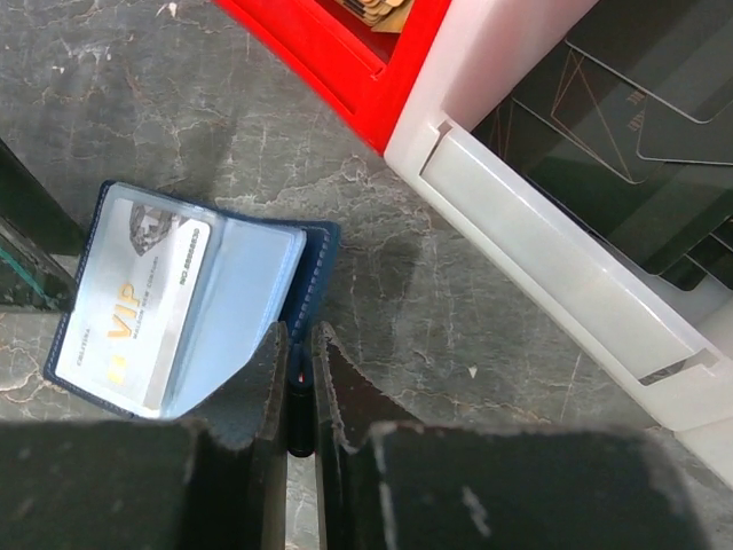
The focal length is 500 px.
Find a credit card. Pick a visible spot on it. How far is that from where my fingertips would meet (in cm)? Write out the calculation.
Where the fingertips would meet: at (301, 332), depth ≈ 15.0 cm
Credit card: at (139, 283), depth ≈ 22.1 cm
Ahead = object depth - fingertip depth = 22.1 - 15.0 = 7.1 cm
Right of the fingertips ≈ -7.3 cm
Down from the fingertips ≈ -1.4 cm
Total distance = sqrt(ahead^2 + right^2 + down^2) = sqrt(7.1^2 + (-7.3)^2 + (-1.4)^2) = 10.3 cm
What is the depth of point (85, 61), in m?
0.262
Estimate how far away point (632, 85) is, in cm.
15.8
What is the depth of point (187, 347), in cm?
21.1
